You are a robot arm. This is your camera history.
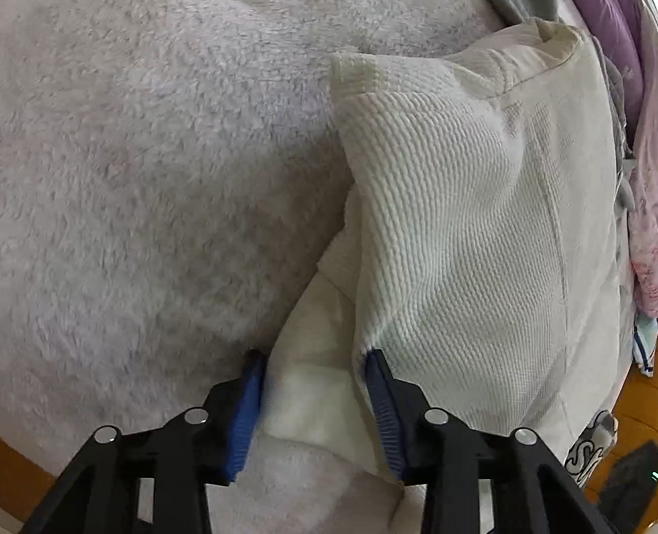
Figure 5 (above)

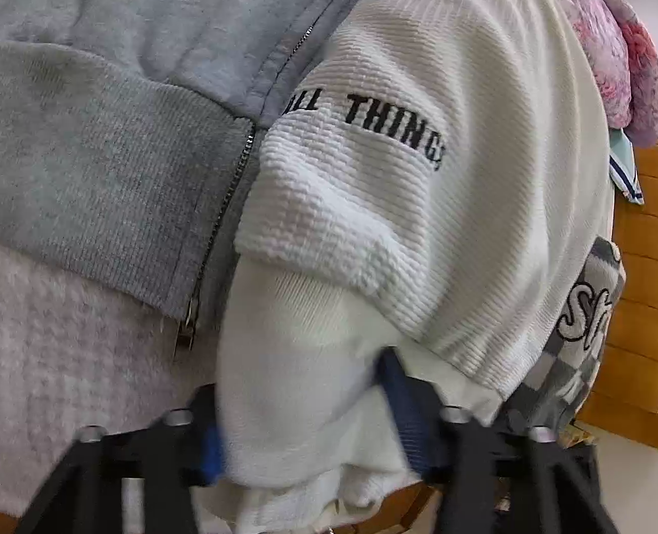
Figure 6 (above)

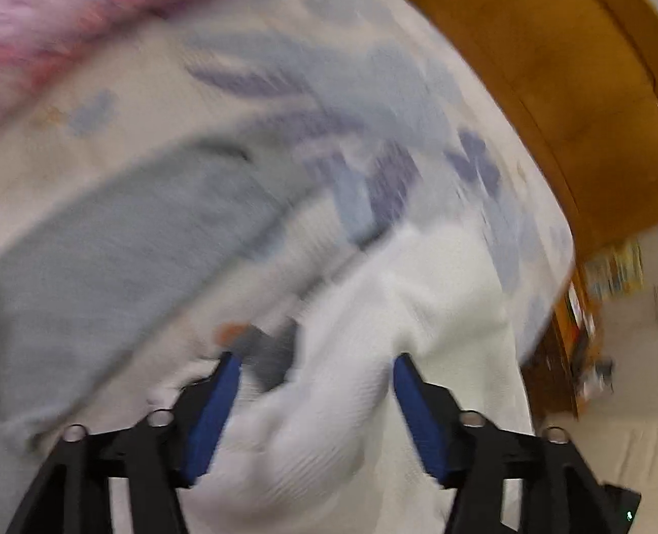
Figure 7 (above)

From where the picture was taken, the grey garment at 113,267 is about 24.4 centimetres away.
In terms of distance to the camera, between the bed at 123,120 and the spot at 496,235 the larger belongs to the spot at 496,235.
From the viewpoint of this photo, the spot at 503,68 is 56.4 centimetres away.
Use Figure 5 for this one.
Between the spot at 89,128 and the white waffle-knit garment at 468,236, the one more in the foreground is the spot at 89,128.
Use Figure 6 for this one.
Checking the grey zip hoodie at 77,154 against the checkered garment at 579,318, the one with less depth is the grey zip hoodie.
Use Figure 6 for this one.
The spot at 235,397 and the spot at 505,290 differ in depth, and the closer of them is the spot at 235,397.
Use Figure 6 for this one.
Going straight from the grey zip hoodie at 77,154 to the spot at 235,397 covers 10.2 centimetres.
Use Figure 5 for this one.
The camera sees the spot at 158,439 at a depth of 6.1 centimetres.
